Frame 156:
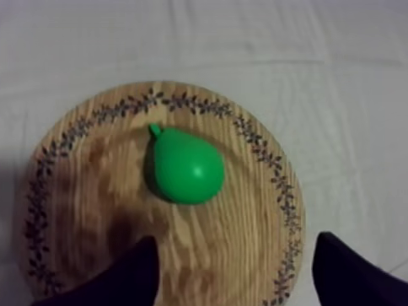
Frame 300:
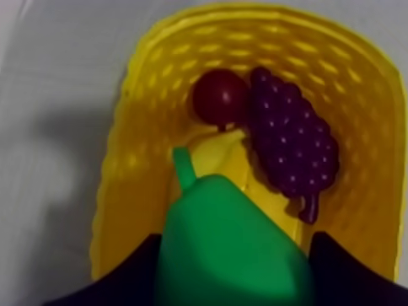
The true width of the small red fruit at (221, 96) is 47 mm.
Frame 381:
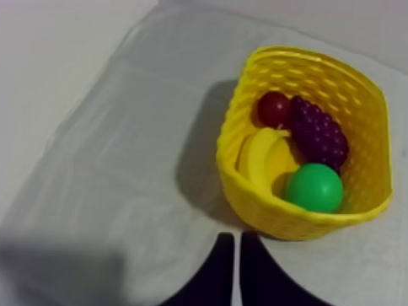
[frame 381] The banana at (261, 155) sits 403 mm from the camera.
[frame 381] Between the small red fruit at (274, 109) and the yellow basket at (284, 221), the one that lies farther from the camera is the small red fruit.
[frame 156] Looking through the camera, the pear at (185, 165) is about 313 mm away.
